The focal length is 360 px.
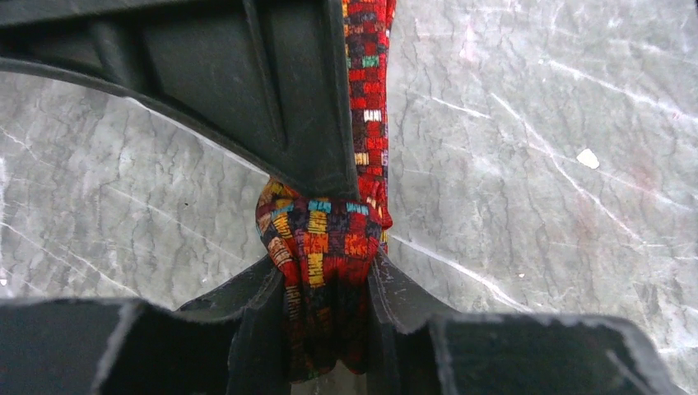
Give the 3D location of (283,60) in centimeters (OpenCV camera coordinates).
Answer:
(-1.7, -3.7, 9.4)

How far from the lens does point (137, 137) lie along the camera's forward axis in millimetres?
176

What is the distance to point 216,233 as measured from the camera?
0.521 feet

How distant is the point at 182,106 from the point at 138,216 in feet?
0.284

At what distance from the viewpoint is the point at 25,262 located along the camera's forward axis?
155 millimetres

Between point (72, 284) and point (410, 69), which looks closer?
point (72, 284)

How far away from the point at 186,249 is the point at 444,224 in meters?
0.115

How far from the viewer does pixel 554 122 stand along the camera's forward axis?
0.580 feet

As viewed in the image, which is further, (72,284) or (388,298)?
(72,284)

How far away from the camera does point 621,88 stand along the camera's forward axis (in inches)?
7.23

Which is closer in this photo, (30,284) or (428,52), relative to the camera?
(30,284)

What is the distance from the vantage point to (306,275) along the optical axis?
0.103m

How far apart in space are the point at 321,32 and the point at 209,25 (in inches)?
1.11

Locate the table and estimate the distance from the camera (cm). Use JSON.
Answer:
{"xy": [536, 164], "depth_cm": 16.9}

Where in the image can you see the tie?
(317, 234)

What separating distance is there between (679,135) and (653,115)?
0.015m

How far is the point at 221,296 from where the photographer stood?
0.080 m

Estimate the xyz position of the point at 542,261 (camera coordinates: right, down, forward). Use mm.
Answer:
(84, 27, 153)

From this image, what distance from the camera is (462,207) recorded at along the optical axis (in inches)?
6.37
